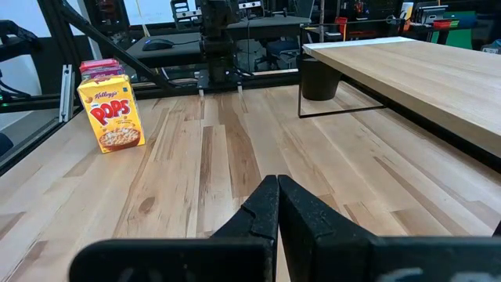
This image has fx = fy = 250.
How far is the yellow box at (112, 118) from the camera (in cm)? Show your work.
Real size ≈ 12.6 cm
Edges: (102, 77), (120, 149)
Apparent size = √((120 − 102)² + (149 − 77)²) = 74 px
Distance = focal length × real size / apparent size = 250 × 12.6 / 74 = 42.6 cm
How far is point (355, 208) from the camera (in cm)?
30.4
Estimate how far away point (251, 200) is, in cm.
7.9
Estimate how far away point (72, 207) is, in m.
0.330
